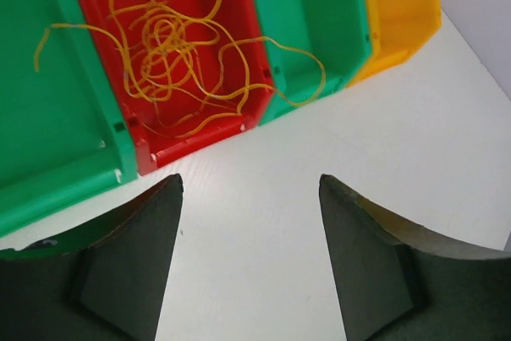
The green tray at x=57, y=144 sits 0.199 m from the gripper's fingertips.
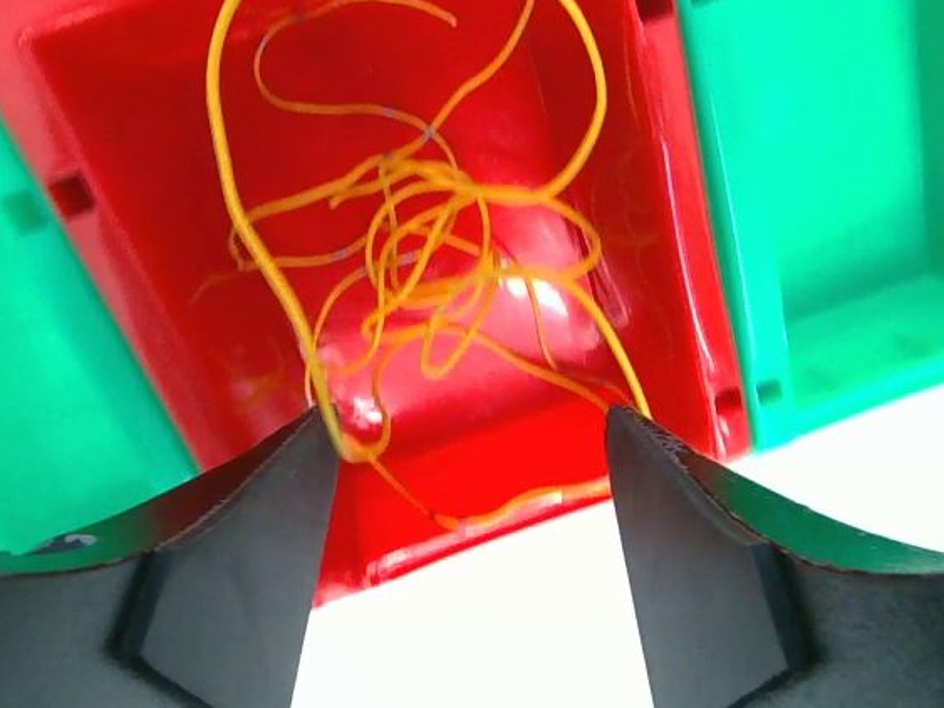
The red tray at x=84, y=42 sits 0.104 m from the gripper's fingertips.
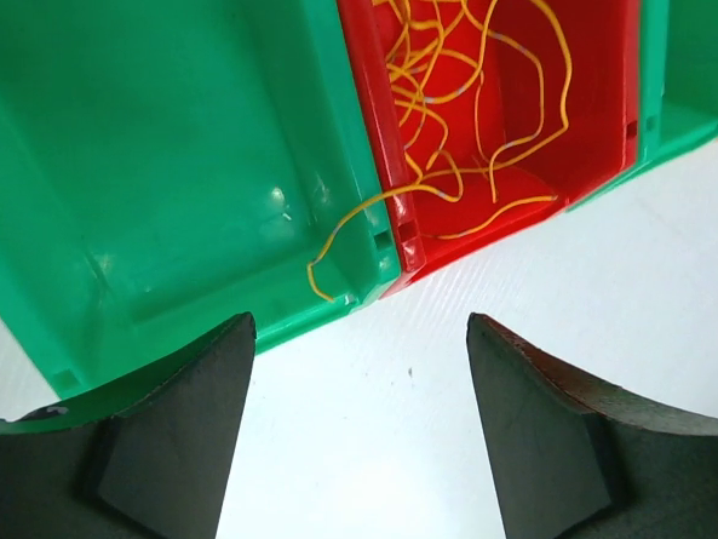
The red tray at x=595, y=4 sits 0.157 m from the gripper's fingertips.
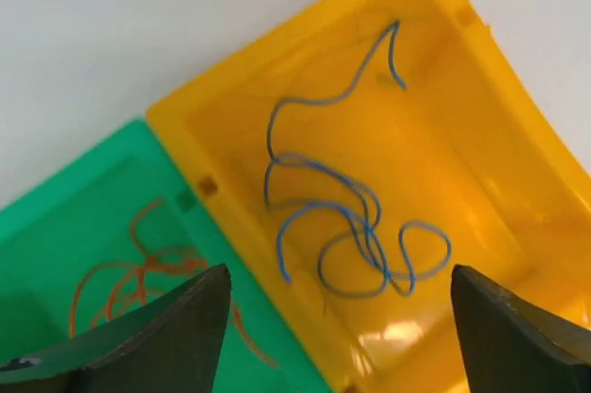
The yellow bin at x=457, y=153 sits 0.119 m from the gripper's fingertips.
